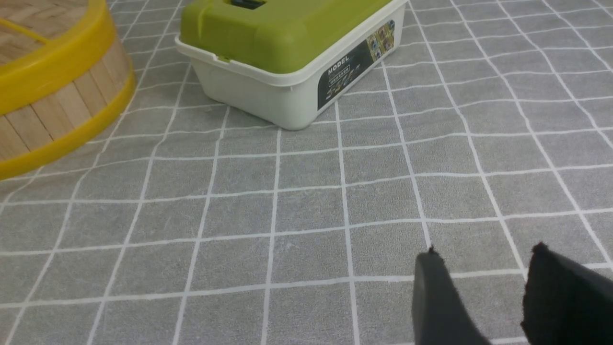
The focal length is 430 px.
- Which one is closer up, the spot at (226, 260) or the white box seen at (268, 95)?
- the spot at (226, 260)
- I want to know how far the spot at (64, 166) is from the camera.
- 15.5 inches
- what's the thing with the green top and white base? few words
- a plastic container with a lid
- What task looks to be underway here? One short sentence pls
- No clear task is visible; the gripper is over an empty stretch of the surface and isn't holding anything.
- How far is the spot at (206, 320) from where the picture was taken?
- 9.9 inches
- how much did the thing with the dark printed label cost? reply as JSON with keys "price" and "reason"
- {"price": null, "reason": "can't tell the price from the photo"}
